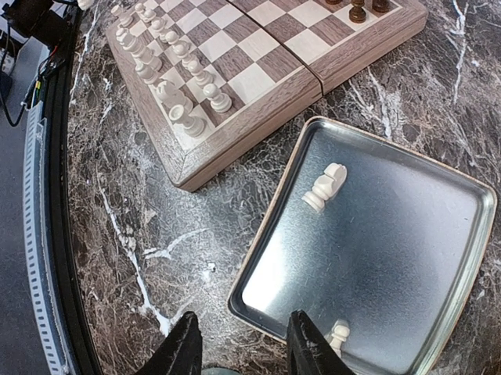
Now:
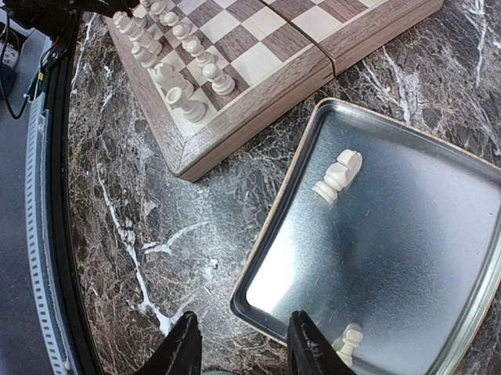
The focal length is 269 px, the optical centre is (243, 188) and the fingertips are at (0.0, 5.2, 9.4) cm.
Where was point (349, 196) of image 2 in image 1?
[335, 205]
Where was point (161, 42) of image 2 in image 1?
[161, 59]
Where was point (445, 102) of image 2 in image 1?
[423, 118]
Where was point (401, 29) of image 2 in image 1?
[385, 50]
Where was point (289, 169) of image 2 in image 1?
[281, 180]
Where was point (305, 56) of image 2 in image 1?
[296, 77]
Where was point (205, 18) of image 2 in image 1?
[203, 37]
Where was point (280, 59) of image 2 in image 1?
[273, 80]
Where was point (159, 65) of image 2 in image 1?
[162, 83]
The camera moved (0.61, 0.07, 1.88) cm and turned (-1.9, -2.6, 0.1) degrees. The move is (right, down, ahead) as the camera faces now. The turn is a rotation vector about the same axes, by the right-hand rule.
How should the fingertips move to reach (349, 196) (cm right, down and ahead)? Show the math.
In image 1: (335, 205)
Lens distortion: small
With the camera's turn undone = (335, 205) rotated by (1.9, 2.6, -0.1) degrees = (349, 196)
Parallax in x = 349 - 349 = 0 px, too small to triangulate
Depth by eye ≈ 17.2 cm
Right of the camera ≈ 7.1 cm
Down from the camera ≈ 0.6 cm
From the fingertips = (right, down, depth) - fingertips = (7.1, 0.6, 17.2) - (0.0, 5.2, 9.4) = (7.1, -4.6, 7.8) cm
Between the fingers? no
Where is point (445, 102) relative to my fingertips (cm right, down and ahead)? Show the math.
In image 1: (423, 118)
Lens distortion: too large to triangulate
Depth by eye ≈ 15.5 cm
Right of the camera ≈ 15.1 cm
Down from the camera ≈ -6.4 cm
From the fingertips = (right, down, depth) - fingertips = (15.1, -6.4, 15.5) - (0.0, 5.2, 9.4) = (15.1, -11.6, 6.1) cm
Between the fingers? no
